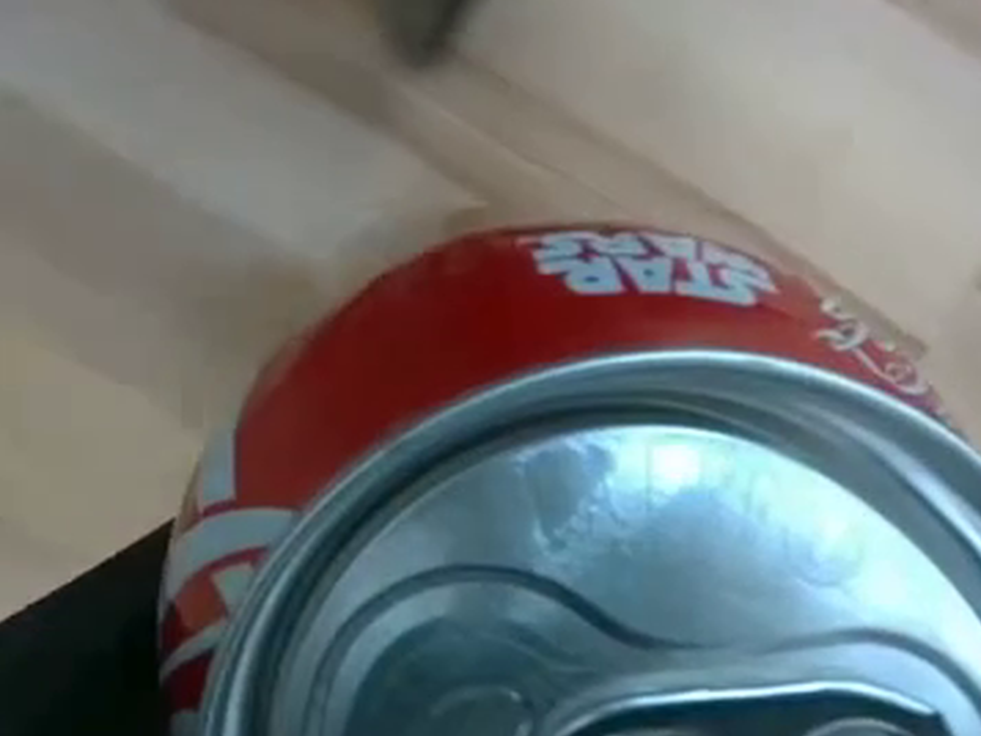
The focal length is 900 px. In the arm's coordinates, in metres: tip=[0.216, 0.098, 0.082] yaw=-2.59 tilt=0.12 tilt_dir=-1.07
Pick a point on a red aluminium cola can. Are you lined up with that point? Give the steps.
Red aluminium cola can: at (633, 586)
Where the gripper would land: (544, 544)
Error right in the image ~ 0.000 m
Error up in the image ~ 0.020 m, after correcting for the viewing angle (in raw pixels, the point is below the landing spot)
Image right, in the arm's axes = (cos(yaw), sin(yaw)) = (cos(-2.59), sin(-2.59)) = (-0.852, -0.524)
Image up, in the arm's axes = (-sin(yaw), cos(yaw)) = (0.524, -0.852)
Move = error right * image right + error up * image up = 0.000 * (-0.852, -0.524) + 0.020 * (0.524, -0.852) = (0.010, -0.017) m
Target = tip + move = (0.216, 0.098) + (0.010, -0.017) = (0.226, 0.081) m
Distance to move = sqrt(0.010**2 + (-0.017)**2) = 0.01972 m
Lined up (within 0.02 m)? 0.01972 < 0.02, so yes
